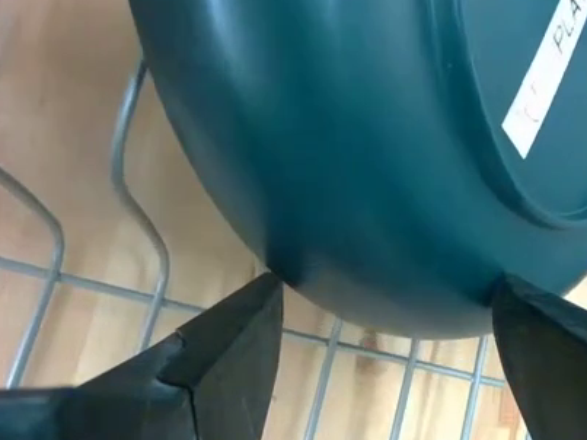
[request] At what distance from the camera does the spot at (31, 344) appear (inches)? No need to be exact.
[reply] Approx. 6 inches
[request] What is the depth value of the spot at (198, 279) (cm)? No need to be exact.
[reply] Approx. 15 centimeters
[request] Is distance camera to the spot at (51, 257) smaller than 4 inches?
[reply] No
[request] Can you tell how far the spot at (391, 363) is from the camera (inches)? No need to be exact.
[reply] Approx. 7 inches
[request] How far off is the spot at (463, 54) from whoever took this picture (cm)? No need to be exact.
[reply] Approx. 8 centimeters
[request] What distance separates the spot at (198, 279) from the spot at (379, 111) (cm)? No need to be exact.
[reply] Approx. 10 centimeters
